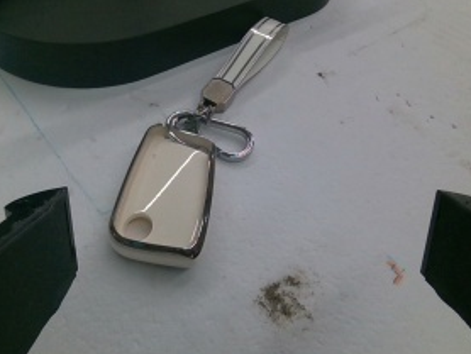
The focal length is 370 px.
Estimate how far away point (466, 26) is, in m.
0.306
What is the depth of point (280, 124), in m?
0.214
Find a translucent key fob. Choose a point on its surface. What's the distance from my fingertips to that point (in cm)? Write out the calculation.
Where the fingertips would meet: pixel (245, 203), depth ≈ 11.2 cm
Translucent key fob: pixel (160, 214), depth ≈ 15.3 cm
Forward = object depth - fingertip depth = 15.3 - 11.2 = 4.1 cm
Right of the fingertips ≈ -3.2 cm
Down from the fingertips ≈ 0.7 cm
Distance = √(forward² + right² + down²) = √(4.1² + (-3.2)² + 0.7²) = 5.2 cm
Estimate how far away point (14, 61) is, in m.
0.205
